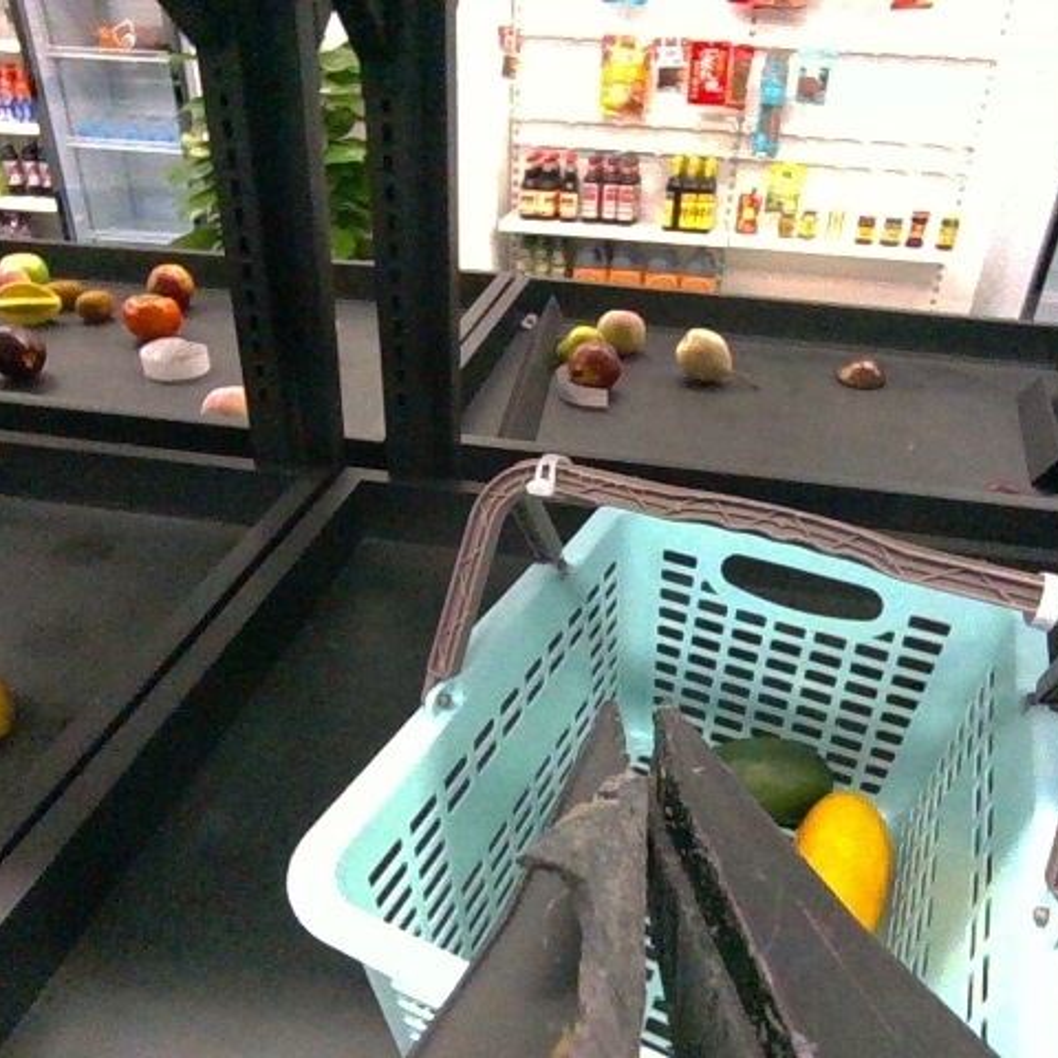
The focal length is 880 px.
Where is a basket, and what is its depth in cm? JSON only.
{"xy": [519, 730], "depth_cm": 50.4}
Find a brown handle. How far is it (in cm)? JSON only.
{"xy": [781, 527], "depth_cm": 37.0}
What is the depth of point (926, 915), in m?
0.470
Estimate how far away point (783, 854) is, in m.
0.075
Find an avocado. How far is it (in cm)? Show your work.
Pixel: (779, 772)
Endpoints: (749, 739), (813, 803)
Size in pixels = sqrt((813 - 749)**2 + (803 - 739)**2) = 91 px
Actual size ~ 5.9 cm
Distance = focal length * actual size / size in pixels = 880 * 5.9 / 91 = 57.1 cm
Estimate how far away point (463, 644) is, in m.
0.431
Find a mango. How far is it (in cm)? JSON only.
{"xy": [845, 851], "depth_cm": 52.9}
